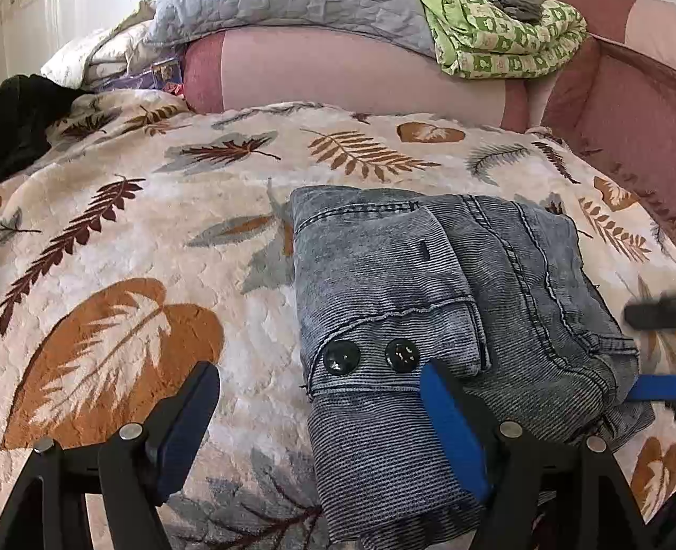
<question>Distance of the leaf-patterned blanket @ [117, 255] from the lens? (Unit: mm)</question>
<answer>The distance from the camera to the leaf-patterned blanket @ [117, 255] is 213 mm.</answer>
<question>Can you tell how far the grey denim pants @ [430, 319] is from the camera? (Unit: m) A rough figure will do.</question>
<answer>The estimated depth of the grey denim pants @ [430, 319] from the camera is 0.14 m.</answer>
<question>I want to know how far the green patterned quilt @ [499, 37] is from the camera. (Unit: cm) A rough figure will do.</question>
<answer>The z-distance from the camera to the green patterned quilt @ [499, 37] is 45 cm.</answer>
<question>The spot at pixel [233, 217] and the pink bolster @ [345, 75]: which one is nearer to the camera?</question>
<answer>Between the spot at pixel [233, 217] and the pink bolster @ [345, 75], the lens is nearest to the spot at pixel [233, 217].</answer>
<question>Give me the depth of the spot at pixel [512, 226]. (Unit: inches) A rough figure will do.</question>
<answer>From where the picture was taken, the spot at pixel [512, 226] is about 8 in away.</answer>
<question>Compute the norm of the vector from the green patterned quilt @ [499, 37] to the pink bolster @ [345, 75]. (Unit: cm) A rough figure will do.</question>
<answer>distance from the green patterned quilt @ [499, 37] to the pink bolster @ [345, 75] is roughly 33 cm</answer>
